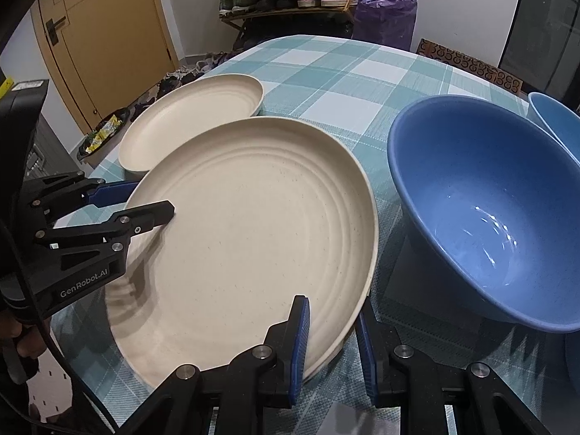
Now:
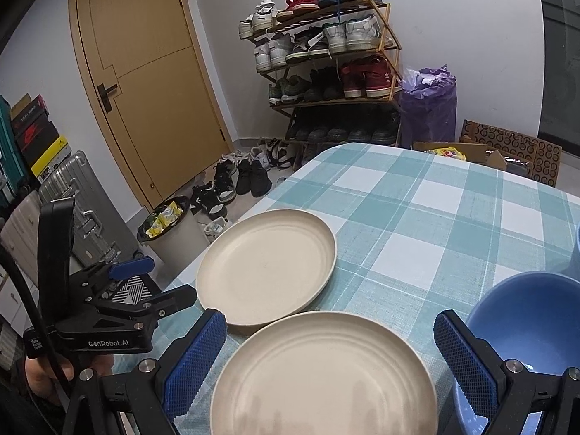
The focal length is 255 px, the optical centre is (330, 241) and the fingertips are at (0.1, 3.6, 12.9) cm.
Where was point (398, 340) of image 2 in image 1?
[318, 136]
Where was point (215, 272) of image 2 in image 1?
[141, 139]
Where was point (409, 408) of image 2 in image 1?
[338, 222]
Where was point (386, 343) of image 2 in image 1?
[306, 145]
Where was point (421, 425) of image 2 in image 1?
[356, 242]
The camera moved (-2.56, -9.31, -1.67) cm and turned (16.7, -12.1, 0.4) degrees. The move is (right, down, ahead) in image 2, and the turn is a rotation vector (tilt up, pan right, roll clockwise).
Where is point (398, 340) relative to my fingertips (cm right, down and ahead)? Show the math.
Match in image 1: (318, 136)
Lens distortion: too large to triangulate
Estimated depth ≈ 20.4 cm
Right of the camera ≈ 5.9 cm
Down from the camera ≈ 8.6 cm
From the fingertips = (right, down, depth) − fingertips = (5.9, 8.6, 20.4) − (0.1, 3.6, 12.9) = (5.8, 5.0, 7.5) cm
Between the fingers? no
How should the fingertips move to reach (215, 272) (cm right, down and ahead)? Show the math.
Match in image 1: (141, 139)
Lens distortion: too large to triangulate
Estimated depth ≈ 33.4 cm
Right of the camera ≈ -16.3 cm
Down from the camera ≈ 4.5 cm
From the fingertips = (right, down, depth) − fingertips = (-16.3, 4.5, 33.4) − (0.1, 3.6, 12.9) = (-16.4, 0.9, 20.5) cm
Between the fingers? no
